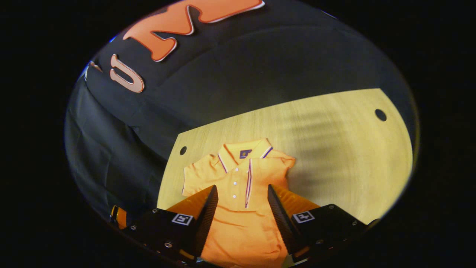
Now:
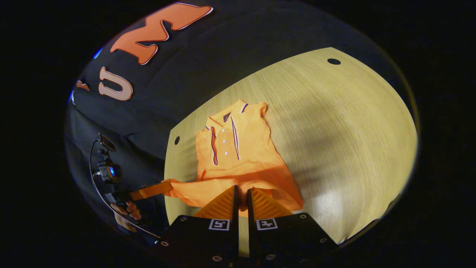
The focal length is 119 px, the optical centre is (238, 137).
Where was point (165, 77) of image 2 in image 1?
[182, 81]
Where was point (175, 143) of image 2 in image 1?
[180, 153]
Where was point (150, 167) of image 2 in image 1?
[148, 162]
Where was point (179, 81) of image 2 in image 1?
[197, 89]
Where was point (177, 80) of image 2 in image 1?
[195, 88]
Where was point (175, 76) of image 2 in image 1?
[194, 83]
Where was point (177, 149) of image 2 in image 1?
[181, 162]
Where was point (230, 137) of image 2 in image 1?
[242, 181]
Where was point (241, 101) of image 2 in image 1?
[265, 141]
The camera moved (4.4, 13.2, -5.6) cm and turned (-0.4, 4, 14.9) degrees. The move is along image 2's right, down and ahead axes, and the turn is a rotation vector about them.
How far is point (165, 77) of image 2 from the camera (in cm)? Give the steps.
In image 1: (182, 81)
Lens distortion: too large to triangulate
Depth by eye ≈ 38.2 cm
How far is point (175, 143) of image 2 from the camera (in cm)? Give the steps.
In image 1: (180, 153)
Lens distortion: too large to triangulate
Depth by eye ≈ 60.4 cm
